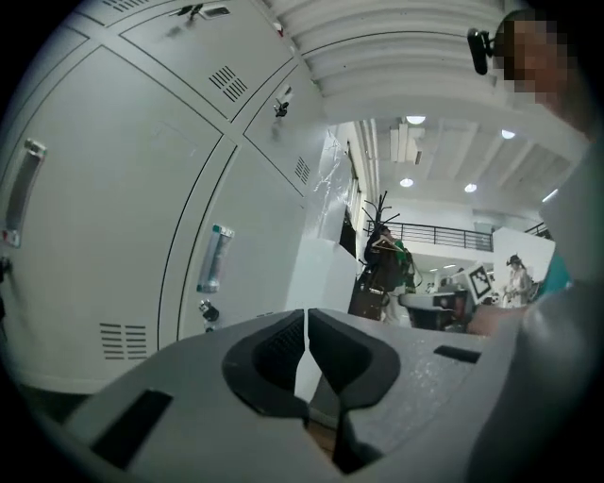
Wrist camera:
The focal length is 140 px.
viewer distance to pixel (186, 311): 17.0 centimeters
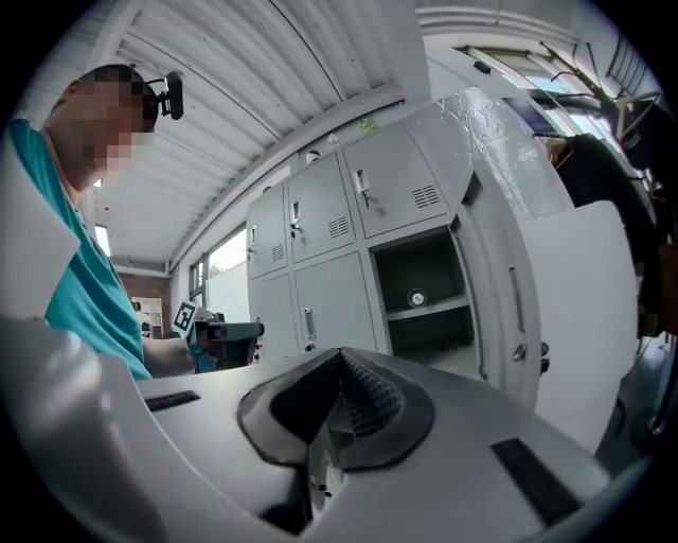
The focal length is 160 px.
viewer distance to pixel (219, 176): 155.9 centimeters
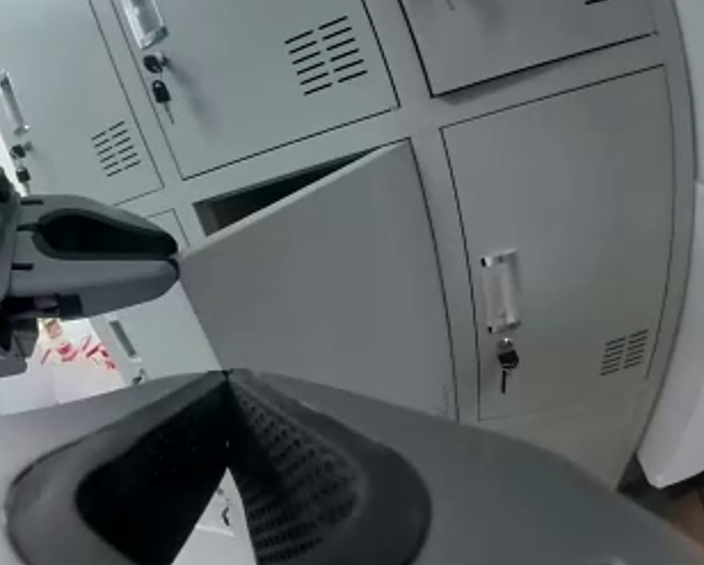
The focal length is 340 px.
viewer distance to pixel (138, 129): 33.3 centimeters
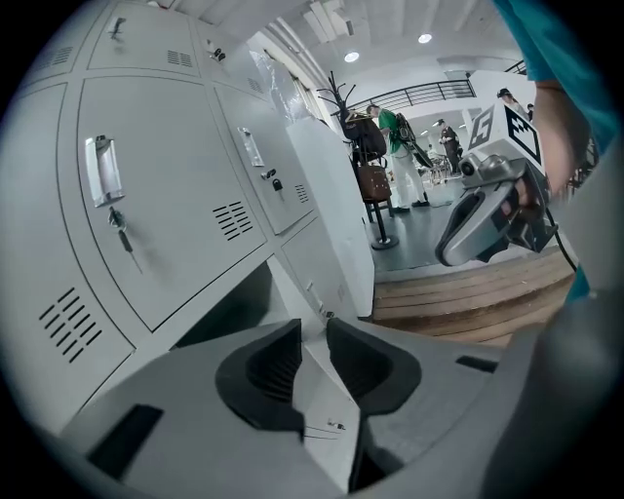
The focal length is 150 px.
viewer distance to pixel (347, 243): 62.2 centimeters
